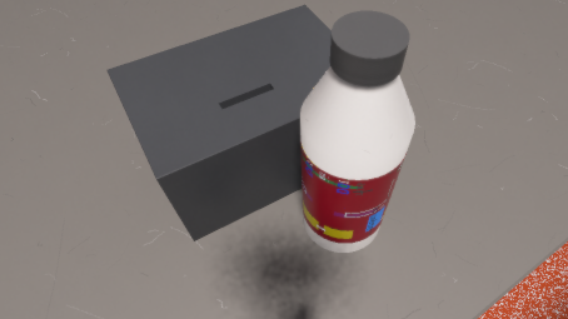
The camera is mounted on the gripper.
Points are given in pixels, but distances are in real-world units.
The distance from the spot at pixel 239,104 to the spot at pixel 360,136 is 92 millimeters.
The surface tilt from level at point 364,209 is 90°.
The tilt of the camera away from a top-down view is 38°.
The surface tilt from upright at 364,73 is 0°.
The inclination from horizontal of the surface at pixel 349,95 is 63°.
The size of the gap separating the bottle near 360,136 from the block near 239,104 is 7 millimeters.
